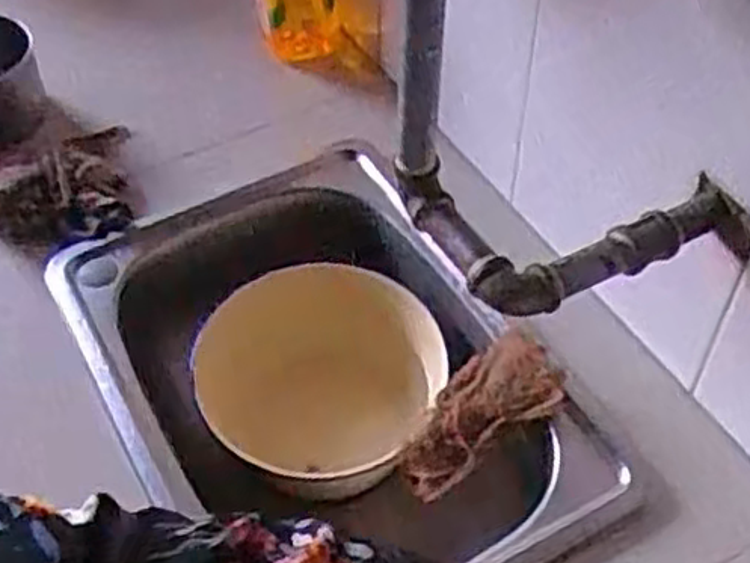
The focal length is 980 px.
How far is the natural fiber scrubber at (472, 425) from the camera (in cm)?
79.5
